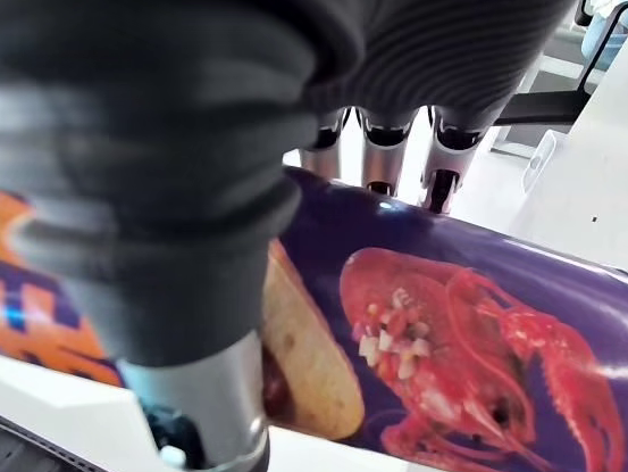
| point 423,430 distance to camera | 8.9 cm |
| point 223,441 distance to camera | 7.1 cm |
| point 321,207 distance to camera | 9.9 cm |
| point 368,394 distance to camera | 8.9 cm |
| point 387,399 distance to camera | 8.9 cm |
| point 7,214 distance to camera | 8.1 cm |
